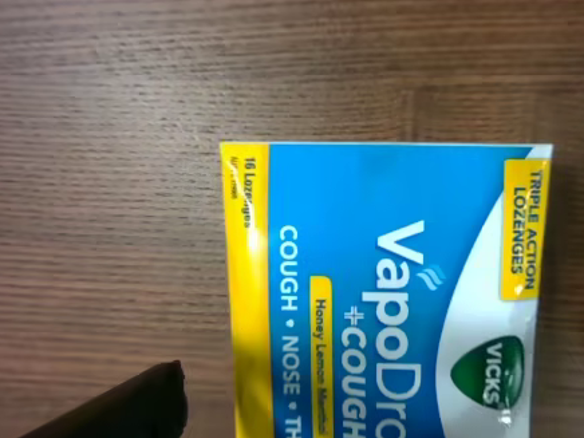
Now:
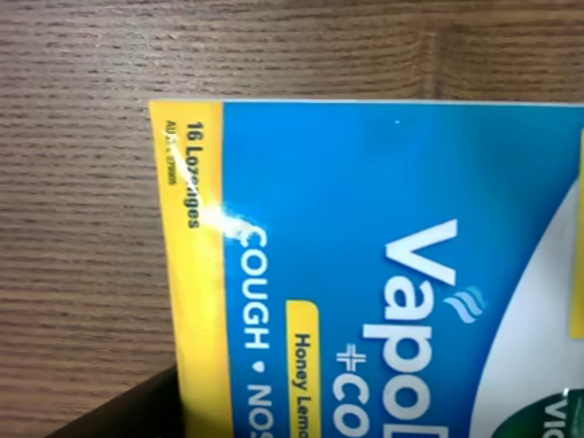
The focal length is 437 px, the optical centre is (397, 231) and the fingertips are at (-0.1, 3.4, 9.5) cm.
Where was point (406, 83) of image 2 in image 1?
[392, 127]
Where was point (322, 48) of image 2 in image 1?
[330, 102]
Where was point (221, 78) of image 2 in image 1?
[257, 123]
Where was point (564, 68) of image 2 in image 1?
[504, 116]
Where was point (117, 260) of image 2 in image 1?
[173, 258]
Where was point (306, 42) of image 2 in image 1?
[319, 98]
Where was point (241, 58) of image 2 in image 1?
[273, 109]
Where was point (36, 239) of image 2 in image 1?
[114, 242]
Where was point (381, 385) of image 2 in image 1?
[374, 335]
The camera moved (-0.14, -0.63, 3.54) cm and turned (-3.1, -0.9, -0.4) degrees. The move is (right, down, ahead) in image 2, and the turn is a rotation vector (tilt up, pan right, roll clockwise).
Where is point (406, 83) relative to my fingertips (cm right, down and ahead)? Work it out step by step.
Same point in image 1: (392, 127)
Lens distortion: small
With the camera's turn undone = (392, 127) rotated by (3.1, 0.9, 0.4) degrees = (400, 102)
Parallax in y = 102 - 83 = 19 px
Pixels from centre = 102 - 231 = -129 px
Depth = (focal length * move down - pixels from centre * move ahead) / parallax = (437 * (-0.63) - (-129) * 3.54) / 19 = (-275.31 - (-456.66)) / 19 = 181.35 / 19 = 9.5 cm
Right of the camera = (x - centre x) * depth / focal length = (406 - 397) * 9.5 / 437 = 0.2 cm
Down from the camera = (y - centre y) * depth / focal length = (83 - 231) * 9.5 / 437 = -3.2 cm
From the fingertips = (right, down, depth) - fingertips = (0.2, -3.2, 9.5) - (-0.1, 3.4, 9.5) = (0.3, -6.6, 0.0) cm
Between the fingers? no
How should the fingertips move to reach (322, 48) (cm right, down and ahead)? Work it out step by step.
Same point in image 1: (330, 102)
Lens distortion: small
With the camera's turn undone = (330, 102) rotated by (3.1, 0.9, 0.4) degrees = (337, 76)
Parallax in y = 76 - 48 = 28 px
Pixels from centre = 76 - 231 = -155 px
Depth = (focal length * move down - pixels from centre * move ahead) / parallax = (437 * (-0.63) - (-155) * 3.54) / 28 = (-275.31 - (-548.7)) / 28 = 273.39 / 28 = 9.8 cm
Right of the camera = (x - centre x) * depth / focal length = (322 - 397) * 9.8 / 437 = -1.7 cm
Down from the camera = (y - centre y) * depth / focal length = (48 - 231) * 9.8 / 437 = -4.1 cm
From the fingertips = (right, down, depth) - fingertips = (-1.7, -4.1, 9.8) - (-0.1, 3.4, 9.5) = (-1.6, -7.5, 0.3) cm
Between the fingers? no
